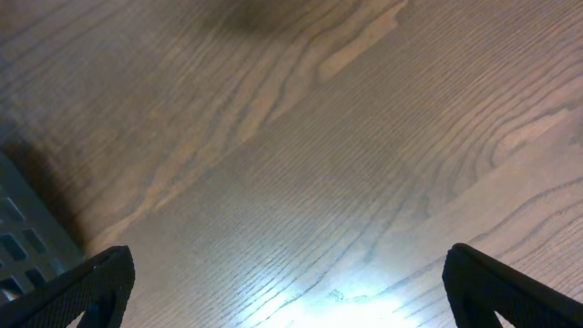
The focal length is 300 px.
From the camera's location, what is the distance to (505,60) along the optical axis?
0.301 m

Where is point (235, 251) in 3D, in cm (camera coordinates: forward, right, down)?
(31.5, -5.7, 9.5)

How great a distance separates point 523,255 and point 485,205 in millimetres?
67

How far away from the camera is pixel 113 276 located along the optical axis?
3.25 inches

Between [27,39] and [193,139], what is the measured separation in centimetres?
20.9

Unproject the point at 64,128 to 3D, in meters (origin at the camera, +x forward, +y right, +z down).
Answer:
(0.316, -0.242, -0.037)

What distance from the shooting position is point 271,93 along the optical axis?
1.012 feet

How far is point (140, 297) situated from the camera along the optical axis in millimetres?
320

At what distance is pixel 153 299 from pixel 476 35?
0.441m

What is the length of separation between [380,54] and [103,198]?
33.1 centimetres

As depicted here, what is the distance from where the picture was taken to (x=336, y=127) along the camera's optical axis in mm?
308

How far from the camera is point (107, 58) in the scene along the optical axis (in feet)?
1.023

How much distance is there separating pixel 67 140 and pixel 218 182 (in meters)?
0.170

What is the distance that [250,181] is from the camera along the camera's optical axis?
0.312m

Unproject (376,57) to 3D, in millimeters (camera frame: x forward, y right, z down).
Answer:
(305, 91, -109)

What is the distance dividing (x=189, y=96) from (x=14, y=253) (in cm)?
21.4

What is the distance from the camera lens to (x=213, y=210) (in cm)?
31.4

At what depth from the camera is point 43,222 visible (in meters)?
0.291
